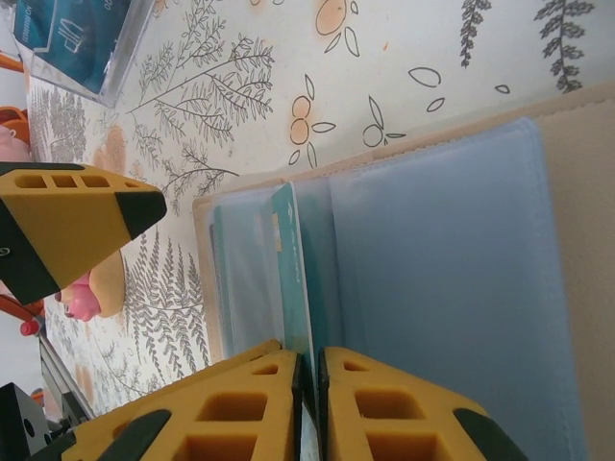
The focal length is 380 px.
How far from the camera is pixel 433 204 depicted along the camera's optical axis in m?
0.092

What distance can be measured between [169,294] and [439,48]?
192 mm

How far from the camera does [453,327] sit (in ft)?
0.294

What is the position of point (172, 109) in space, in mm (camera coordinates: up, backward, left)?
(64, -200, 72)

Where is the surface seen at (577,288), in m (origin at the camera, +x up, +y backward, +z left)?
(-0.012, -0.076, -0.054)

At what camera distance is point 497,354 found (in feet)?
0.272

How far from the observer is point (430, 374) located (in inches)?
3.74

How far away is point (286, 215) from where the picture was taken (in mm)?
95

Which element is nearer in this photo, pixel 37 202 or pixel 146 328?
pixel 37 202

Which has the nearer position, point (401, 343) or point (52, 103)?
point (401, 343)

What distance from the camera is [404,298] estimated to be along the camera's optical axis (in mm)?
99

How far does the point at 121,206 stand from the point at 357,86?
4.68 inches

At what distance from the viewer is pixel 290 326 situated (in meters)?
0.098

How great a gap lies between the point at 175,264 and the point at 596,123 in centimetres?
19.6

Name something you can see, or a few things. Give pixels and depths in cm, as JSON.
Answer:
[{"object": "teal credit card", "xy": [290, 274], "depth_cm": 9.5}]

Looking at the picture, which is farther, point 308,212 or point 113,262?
point 113,262

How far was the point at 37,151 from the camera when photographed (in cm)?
49.1
